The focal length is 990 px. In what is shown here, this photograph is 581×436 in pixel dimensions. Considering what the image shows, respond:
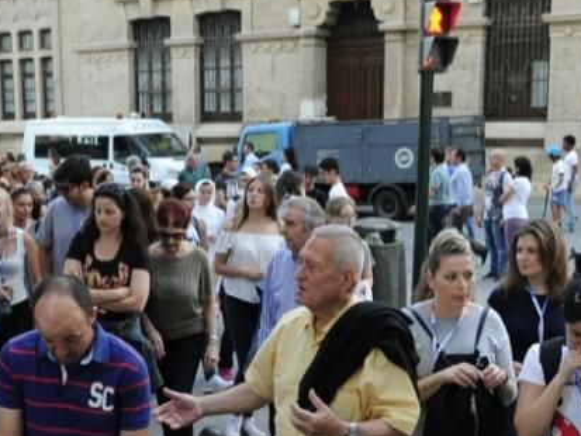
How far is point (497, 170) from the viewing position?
1490 cm

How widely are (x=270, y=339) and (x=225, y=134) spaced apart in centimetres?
2647

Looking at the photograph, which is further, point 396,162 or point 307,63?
point 307,63

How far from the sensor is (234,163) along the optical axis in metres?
19.6

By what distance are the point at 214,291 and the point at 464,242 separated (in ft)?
8.05

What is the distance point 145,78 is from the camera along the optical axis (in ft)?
106

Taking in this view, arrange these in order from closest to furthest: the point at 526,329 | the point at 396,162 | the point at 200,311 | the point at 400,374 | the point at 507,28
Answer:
the point at 400,374
the point at 526,329
the point at 200,311
the point at 396,162
the point at 507,28

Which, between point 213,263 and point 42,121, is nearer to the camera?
point 213,263

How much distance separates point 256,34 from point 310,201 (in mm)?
23907

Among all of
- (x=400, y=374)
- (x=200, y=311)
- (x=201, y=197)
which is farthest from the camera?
(x=201, y=197)

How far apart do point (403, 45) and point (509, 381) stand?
929 inches

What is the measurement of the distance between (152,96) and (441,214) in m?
18.1

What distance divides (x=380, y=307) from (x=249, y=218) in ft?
11.5

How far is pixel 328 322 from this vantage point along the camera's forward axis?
12.0ft

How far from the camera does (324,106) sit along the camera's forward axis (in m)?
28.8

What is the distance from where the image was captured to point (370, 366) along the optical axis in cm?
353

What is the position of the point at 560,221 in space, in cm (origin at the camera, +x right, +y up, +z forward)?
(481, -9, 1831)

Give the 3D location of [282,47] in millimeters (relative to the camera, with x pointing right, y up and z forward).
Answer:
(-287, 4912, 29123)

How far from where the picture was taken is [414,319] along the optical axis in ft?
14.3

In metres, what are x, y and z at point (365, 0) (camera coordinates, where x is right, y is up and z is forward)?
(1.99, 5.92, 27.93)

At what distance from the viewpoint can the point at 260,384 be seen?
392cm

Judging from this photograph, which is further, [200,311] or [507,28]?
[507,28]

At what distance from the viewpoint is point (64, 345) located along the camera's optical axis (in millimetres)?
3336
